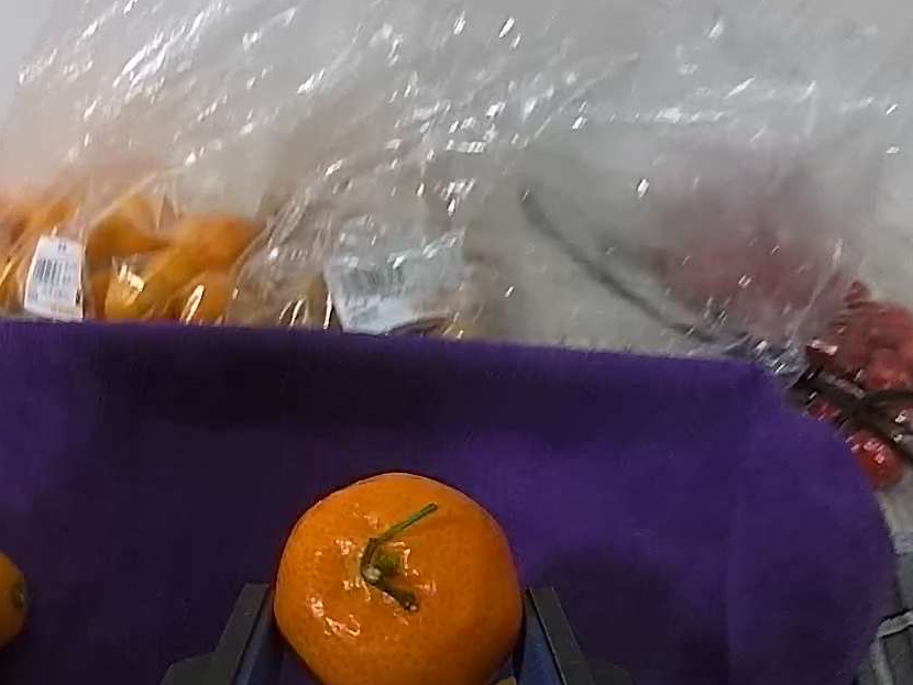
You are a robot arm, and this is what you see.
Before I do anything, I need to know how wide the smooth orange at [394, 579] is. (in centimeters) roughly 4.1 cm
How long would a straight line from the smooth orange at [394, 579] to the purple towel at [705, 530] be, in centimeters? roughly 13.4 cm
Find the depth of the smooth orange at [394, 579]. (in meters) roughly 0.101 m
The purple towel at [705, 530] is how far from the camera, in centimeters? roughly 19.4 cm
